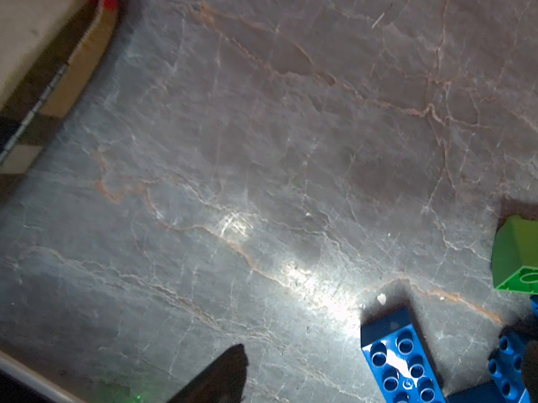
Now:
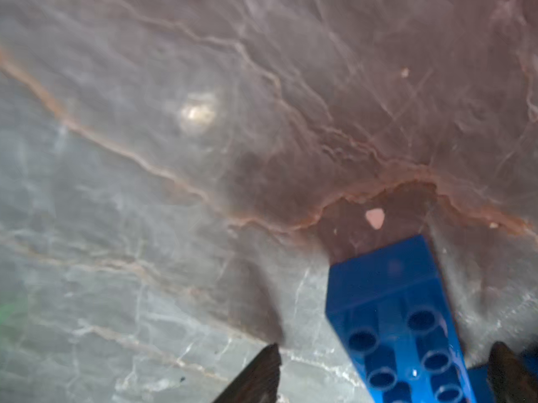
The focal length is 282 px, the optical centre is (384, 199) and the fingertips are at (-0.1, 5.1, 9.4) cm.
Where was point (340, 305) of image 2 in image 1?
[368, 343]
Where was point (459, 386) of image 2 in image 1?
[432, 388]
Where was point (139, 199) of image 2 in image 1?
[275, 299]
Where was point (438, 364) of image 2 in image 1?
[419, 373]
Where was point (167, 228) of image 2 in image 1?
[284, 312]
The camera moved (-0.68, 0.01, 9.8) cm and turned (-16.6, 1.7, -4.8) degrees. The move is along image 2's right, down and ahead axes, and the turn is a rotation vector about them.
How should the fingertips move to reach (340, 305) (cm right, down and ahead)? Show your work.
In image 1: (368, 343)
Lens distortion: small, but non-square pixels can throw off triangulation
Estimated depth: about 7.4 cm
Right of the camera: about -1.2 cm
Down from the camera: about 2.6 cm
Offset = (right, down, depth) - fingertips = (-1.2, 2.6, 7.4) - (-0.1, 5.1, 9.4) = (-1.1, -2.5, -2.0) cm
Between the fingers? no
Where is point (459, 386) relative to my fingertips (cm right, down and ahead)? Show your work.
In image 1: (432, 388)
Lens distortion: small
With the camera's turn undone = (432, 388) rotated by (16.6, -1.7, 4.8) degrees = (407, 289)
Disparity in y = 289 - 386 = -97 px
Pixels from centre = 289 - 199 = 90 px
Depth = (focal length * move down - pixels from centre * move ahead) / disparity = (282 * 0.01 - 90 * 9.8) / (-97) = (2.82 - 882) / (-97) = -879.18 / (-97) = 9.1 cm
Right of the camera: about 2.4 cm
Down from the camera: about 5.6 cm
Offset = (right, down, depth) - fingertips = (2.4, 5.6, 9.1) - (-0.1, 5.1, 9.4) = (2.5, 0.5, -0.3) cm
Between the fingers? maybe
